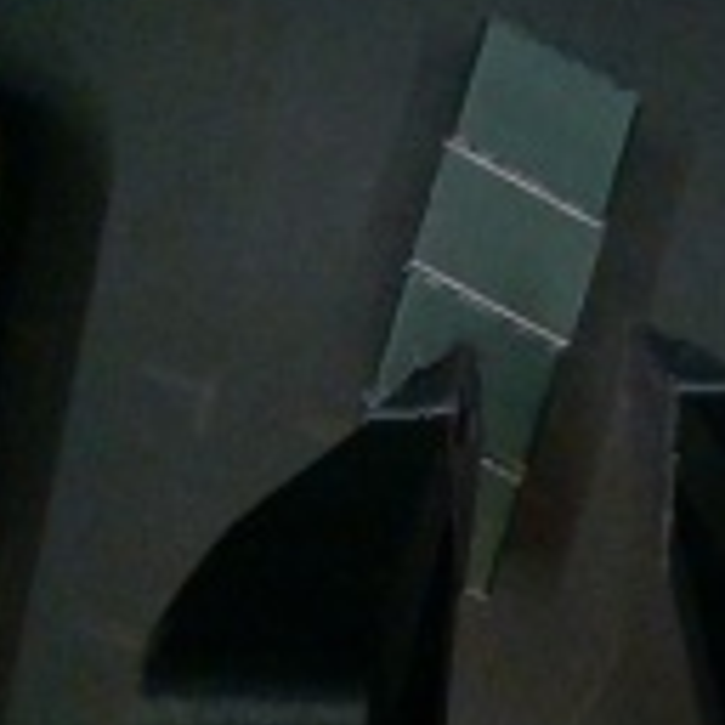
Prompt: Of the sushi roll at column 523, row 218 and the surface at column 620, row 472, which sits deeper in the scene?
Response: surface at column 620, row 472

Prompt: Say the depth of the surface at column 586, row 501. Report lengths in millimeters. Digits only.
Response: 218

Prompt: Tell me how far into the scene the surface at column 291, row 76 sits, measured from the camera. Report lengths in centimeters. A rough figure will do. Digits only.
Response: 22

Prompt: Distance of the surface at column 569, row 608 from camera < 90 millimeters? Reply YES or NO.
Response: NO.

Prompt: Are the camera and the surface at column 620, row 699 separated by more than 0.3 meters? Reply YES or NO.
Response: NO.

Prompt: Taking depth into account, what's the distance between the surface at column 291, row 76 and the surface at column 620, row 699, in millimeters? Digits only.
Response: 142

